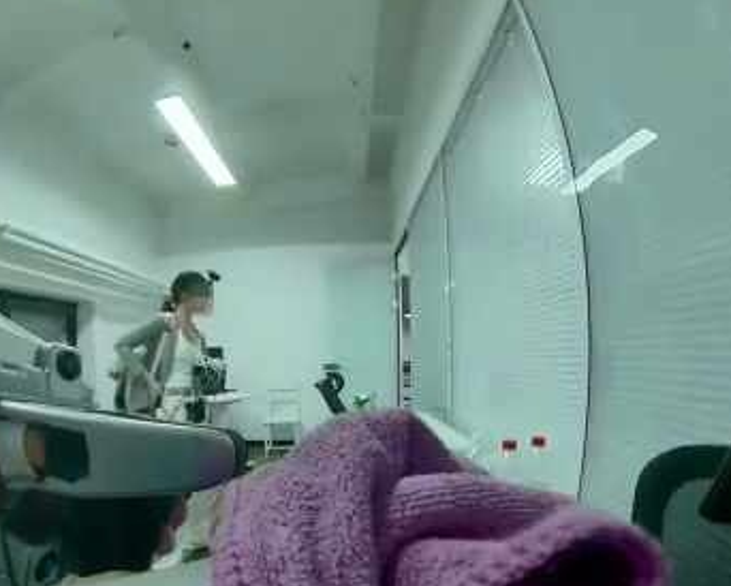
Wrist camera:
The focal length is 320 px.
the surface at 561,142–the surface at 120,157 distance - 3.98 metres
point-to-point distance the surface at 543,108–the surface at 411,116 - 1.98 metres
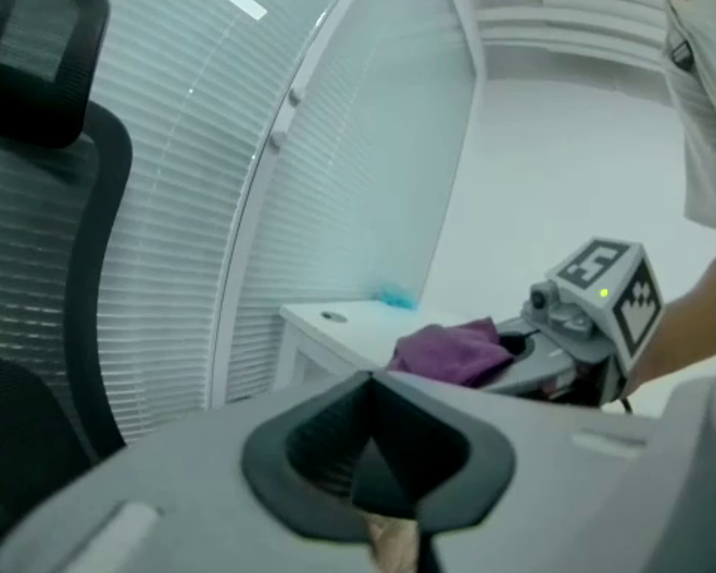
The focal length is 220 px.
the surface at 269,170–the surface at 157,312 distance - 0.34 metres
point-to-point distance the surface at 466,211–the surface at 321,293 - 1.03 metres
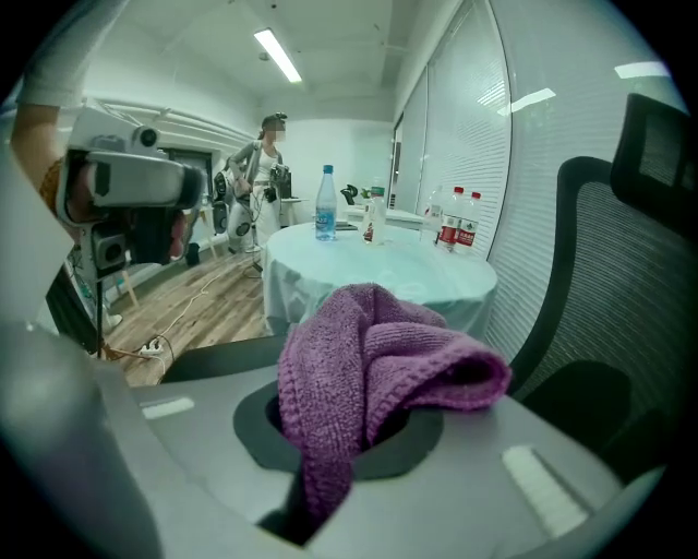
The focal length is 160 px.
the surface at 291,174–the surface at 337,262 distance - 3.81 metres
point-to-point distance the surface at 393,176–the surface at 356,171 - 0.78 metres
